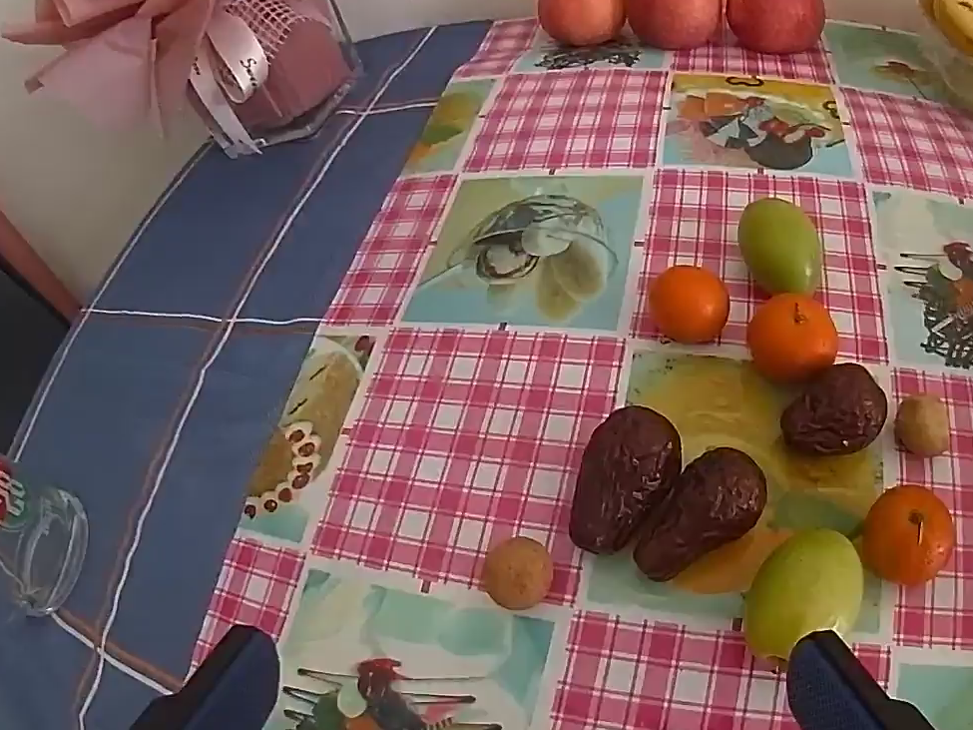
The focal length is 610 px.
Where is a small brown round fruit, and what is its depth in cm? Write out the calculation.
Location: (519, 569)
Edge pixels: (510, 609), (524, 537)
Size in pixels = √((524 - 510)² + (609 - 537)²) = 73 px
Physical size ≈ 2.7 cm
Depth = focal length × physical size / size in pixels = 610 × 2.7 / 73 = 22.6 cm
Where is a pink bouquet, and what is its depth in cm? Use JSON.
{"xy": [176, 2], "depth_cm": 26.5}
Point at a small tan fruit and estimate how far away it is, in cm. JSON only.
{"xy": [924, 420], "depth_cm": 20.5}
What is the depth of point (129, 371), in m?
0.359
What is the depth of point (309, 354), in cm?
31.8
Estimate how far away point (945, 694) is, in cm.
17.5
